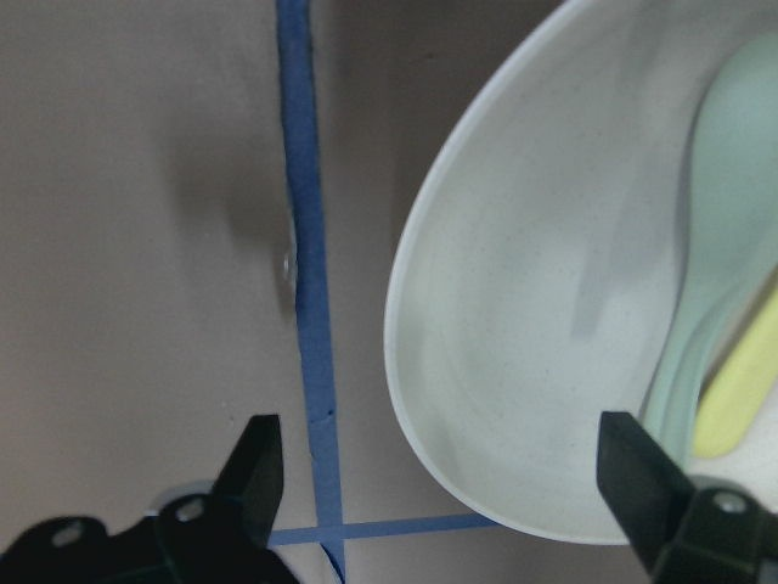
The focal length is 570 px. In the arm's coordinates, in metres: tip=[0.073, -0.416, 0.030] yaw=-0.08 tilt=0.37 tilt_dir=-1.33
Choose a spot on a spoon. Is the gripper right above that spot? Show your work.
Spoon: at (733, 206)
Where the gripper would land: (433, 403)
Offset right in the image ≈ 0.088 m
Offset up in the image ≈ 0.049 m
Image right, in the arm's axes = (cos(yaw), sin(yaw)) = (cos(-0.08), sin(-0.08)) = (0.997, -0.080)
Image up, in the arm's axes = (-sin(yaw), cos(yaw)) = (0.080, 0.997)
Move = offset right × image right + offset up × image up = 0.088 × (0.997, -0.080) + 0.049 × (0.080, 0.997) = (0.092, 0.042) m
Target = tip + move = (0.073, -0.416) + (0.092, 0.042) = (0.165, -0.374) m
Distance to move = √(0.092² + 0.042²) = 0.101 m
Lined up (within 0.02 m)? 0.101 ≥ 0.02, so no
